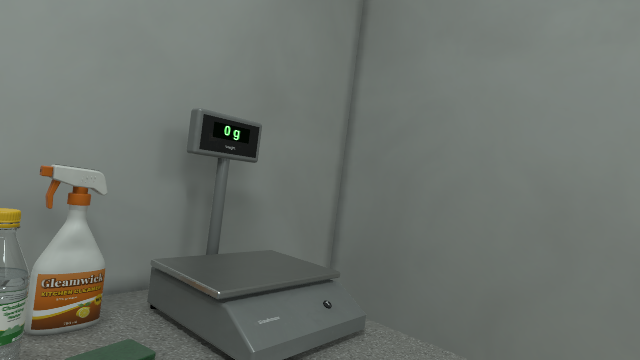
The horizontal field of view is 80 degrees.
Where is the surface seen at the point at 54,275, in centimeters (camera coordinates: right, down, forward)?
(-41.7, 15.0, 60.6)

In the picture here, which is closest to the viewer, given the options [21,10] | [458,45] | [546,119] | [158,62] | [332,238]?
[21,10]

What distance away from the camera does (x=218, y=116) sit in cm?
85.0

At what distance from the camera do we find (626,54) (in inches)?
35.07

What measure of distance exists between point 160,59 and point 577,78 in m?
0.994

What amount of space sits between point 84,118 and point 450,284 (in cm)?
100.3

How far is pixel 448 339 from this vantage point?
1101 millimetres

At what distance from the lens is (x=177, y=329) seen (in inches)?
27.31

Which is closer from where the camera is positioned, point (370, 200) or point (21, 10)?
point (21, 10)

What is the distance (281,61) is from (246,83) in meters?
0.150

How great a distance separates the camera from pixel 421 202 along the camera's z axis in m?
1.188

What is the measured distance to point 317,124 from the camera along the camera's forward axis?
1274 mm

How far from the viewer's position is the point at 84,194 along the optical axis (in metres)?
0.638

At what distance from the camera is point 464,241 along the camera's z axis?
1.094 m

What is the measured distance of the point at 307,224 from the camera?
1284mm

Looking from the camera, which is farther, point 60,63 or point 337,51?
point 337,51

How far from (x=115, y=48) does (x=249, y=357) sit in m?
0.654

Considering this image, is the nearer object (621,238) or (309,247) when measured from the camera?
(621,238)

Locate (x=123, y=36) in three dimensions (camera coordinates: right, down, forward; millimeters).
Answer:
(-406, -297, 797)

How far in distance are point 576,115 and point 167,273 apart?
0.995 metres

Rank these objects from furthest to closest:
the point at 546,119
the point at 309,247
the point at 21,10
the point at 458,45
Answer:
the point at 309,247, the point at 458,45, the point at 546,119, the point at 21,10

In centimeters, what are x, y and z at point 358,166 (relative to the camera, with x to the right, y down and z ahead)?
(13.5, -4.7, 135.2)

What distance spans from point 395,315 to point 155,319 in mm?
752
